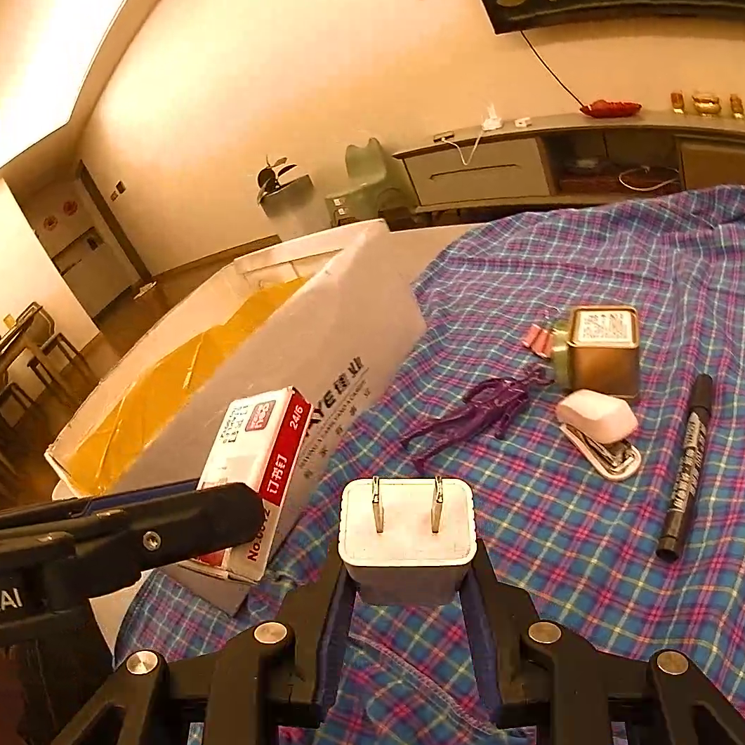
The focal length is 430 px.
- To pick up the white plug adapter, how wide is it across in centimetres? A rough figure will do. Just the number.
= 3
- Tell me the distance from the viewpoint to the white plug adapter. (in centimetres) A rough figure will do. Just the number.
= 9
